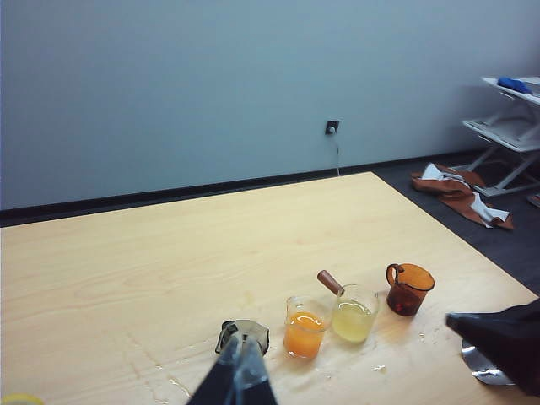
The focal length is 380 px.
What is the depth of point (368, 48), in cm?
214.9
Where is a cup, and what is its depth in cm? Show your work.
Pixel: (411, 282)
Edges: (410, 264), (410, 315)
Size in pixels = 315 - 264 = 51 px
True size ≈ 7.8 cm
Depth = focal length · true size / size in pixels = 380 · 7.8 / 51 = 58.1 cm
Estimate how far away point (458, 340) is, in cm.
57.7
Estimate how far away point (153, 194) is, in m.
2.07
